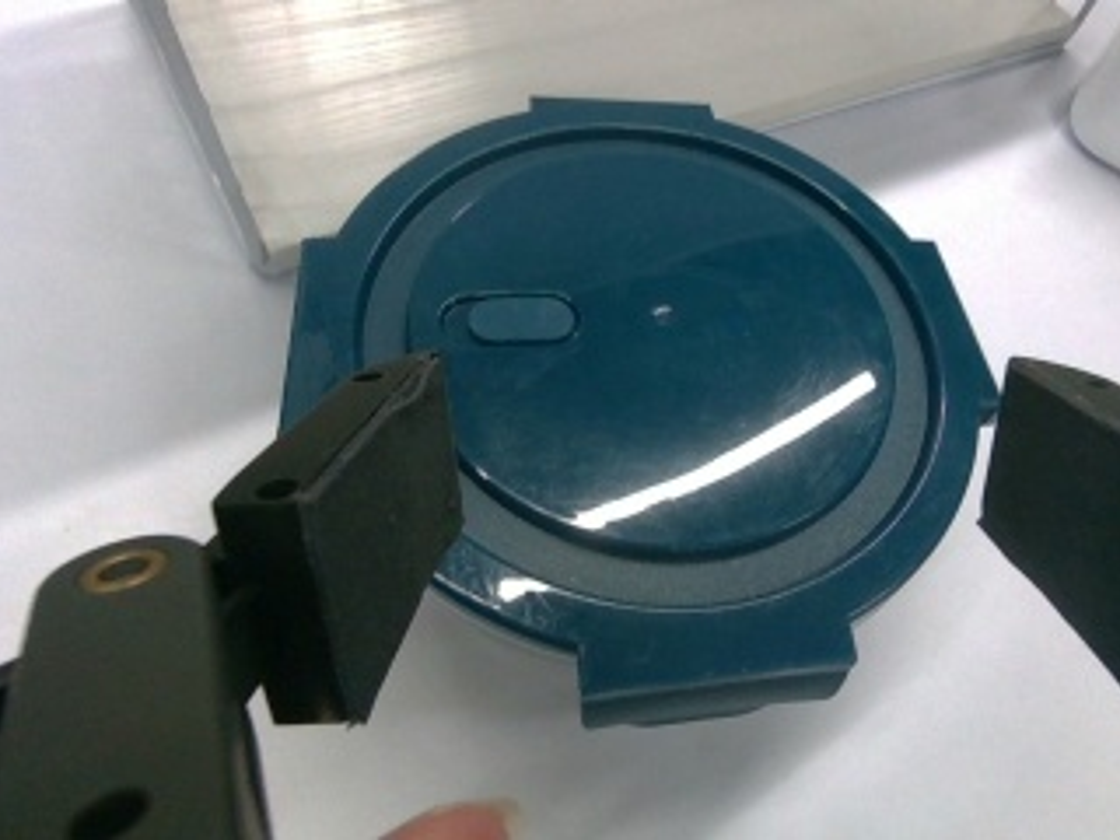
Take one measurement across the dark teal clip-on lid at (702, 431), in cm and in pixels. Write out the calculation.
Physical size: about 14.3 cm
Edge pixels: (409, 161), (880, 596)
Apparent size = sqrt((880 - 409)^2 + (596 - 161)^2) = 641 px
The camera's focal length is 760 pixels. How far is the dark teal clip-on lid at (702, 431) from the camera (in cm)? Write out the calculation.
Depth = focal length * physical size / apparent size = 760 * 14.3 / 641 = 17.0 cm
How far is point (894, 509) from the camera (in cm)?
15.6
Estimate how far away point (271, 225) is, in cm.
23.0
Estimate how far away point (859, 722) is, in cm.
19.7
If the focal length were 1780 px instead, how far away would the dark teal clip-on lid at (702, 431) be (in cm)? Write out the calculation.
Depth = focal length * physical size / apparent size = 1780 * 14.3 / 641 = 39.7 cm
